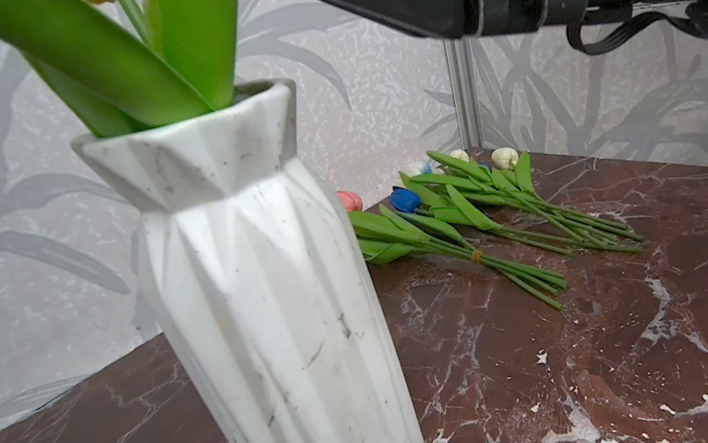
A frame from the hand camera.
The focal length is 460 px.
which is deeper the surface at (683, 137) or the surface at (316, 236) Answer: The surface at (683, 137).
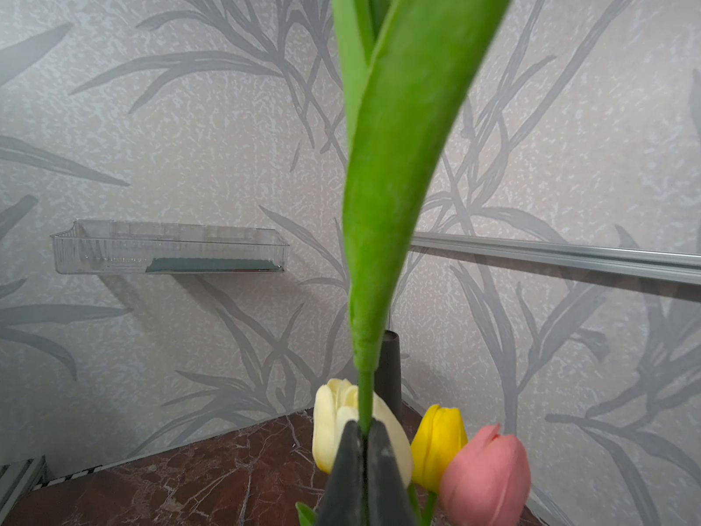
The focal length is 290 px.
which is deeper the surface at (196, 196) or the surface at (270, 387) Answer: The surface at (270, 387).
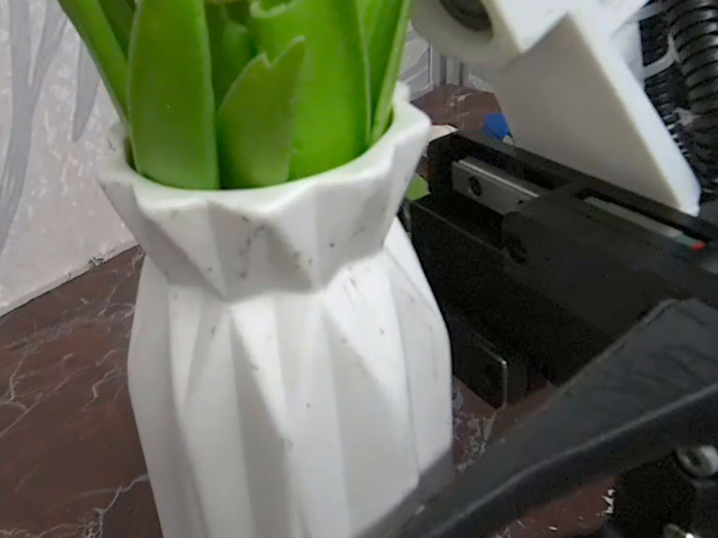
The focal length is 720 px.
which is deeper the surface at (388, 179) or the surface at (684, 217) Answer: The surface at (684, 217).
